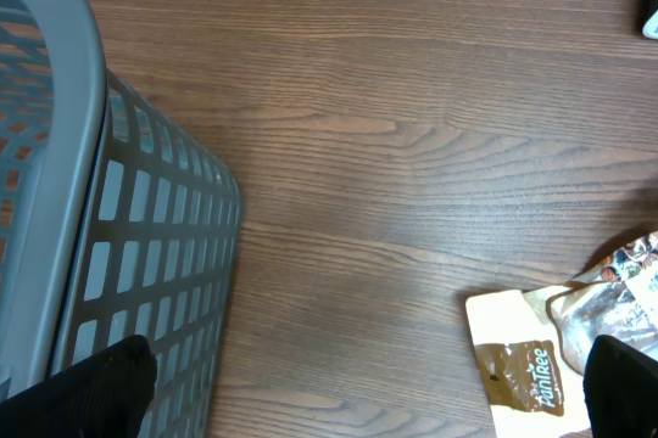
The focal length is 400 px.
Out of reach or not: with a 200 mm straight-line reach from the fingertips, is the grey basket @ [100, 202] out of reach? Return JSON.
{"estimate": false}
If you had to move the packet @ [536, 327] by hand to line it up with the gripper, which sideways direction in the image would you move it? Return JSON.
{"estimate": "left"}
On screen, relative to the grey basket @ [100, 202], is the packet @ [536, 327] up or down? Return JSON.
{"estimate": "down"}
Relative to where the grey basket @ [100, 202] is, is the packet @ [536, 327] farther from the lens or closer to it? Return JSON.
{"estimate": "farther"}
